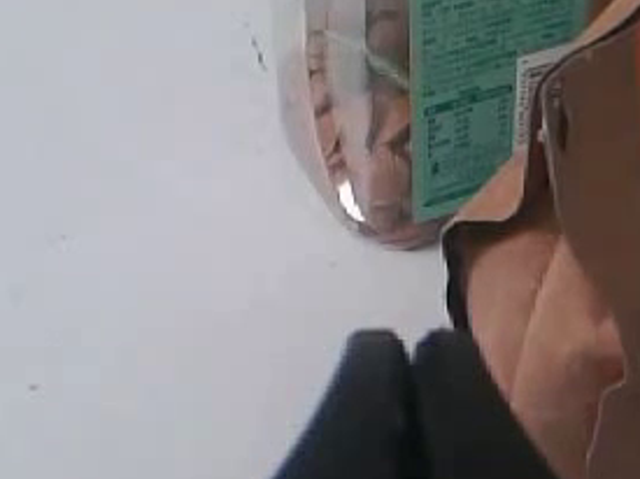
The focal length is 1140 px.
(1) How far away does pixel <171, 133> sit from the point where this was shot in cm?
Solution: Maybe 45.6 centimeters.
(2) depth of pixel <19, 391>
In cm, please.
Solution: Close to 35.7 centimeters.
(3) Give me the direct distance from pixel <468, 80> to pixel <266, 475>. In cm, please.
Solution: Best guess: 13.0 centimeters.
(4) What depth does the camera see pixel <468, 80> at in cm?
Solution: It's about 34.8 centimeters away.
